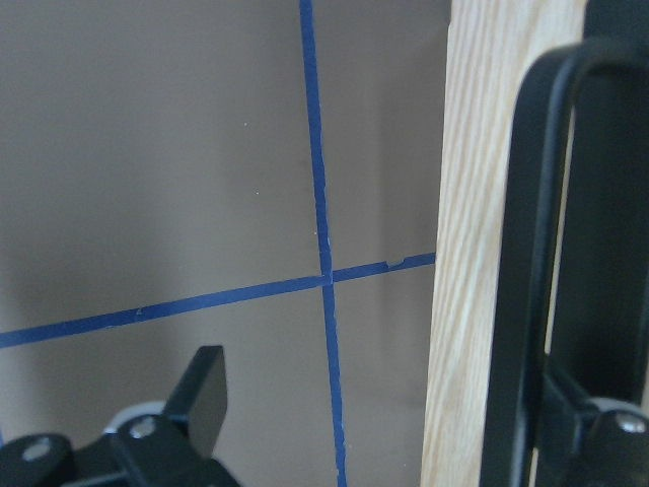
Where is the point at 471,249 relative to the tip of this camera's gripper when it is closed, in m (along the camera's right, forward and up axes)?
(0.049, 0.047, 0.036)

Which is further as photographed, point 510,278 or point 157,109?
point 157,109

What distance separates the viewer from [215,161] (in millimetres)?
329

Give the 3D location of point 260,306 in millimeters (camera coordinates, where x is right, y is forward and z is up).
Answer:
(-55, 361, -49)

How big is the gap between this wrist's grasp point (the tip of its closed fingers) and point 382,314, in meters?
0.25

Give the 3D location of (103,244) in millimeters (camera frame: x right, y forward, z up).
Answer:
(-151, 312, -1)

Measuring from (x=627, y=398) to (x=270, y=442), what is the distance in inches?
12.33

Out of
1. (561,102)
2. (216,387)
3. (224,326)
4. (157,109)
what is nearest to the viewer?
(561,102)

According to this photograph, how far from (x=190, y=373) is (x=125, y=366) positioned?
0.784 feet

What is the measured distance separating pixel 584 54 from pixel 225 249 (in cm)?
27.4

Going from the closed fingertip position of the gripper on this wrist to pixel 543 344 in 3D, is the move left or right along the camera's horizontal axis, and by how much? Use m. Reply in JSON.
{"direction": "right", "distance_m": 0.042}

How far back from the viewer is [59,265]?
0.30m

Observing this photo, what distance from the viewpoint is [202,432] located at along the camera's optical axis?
11.8cm

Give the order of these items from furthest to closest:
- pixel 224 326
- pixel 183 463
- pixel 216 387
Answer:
pixel 224 326, pixel 216 387, pixel 183 463

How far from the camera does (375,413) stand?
419 millimetres

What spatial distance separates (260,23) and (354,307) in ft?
0.74

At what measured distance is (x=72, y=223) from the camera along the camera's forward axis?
303 mm

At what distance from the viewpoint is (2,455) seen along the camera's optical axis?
0.09m

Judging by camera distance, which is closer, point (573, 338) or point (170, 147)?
point (573, 338)

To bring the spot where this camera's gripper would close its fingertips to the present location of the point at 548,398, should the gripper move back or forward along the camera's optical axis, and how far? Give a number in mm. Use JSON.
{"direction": "back", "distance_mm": 40}

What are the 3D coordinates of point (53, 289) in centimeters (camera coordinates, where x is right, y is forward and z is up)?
(-18.1, 30.6, -3.1)

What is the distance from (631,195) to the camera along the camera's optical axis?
12.1 centimetres

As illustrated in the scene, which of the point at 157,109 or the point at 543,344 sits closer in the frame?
the point at 543,344

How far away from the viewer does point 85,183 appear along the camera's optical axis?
302mm

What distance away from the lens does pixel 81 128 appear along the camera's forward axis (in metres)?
0.29

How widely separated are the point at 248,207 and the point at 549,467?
26.6 cm

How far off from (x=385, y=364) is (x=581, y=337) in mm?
292
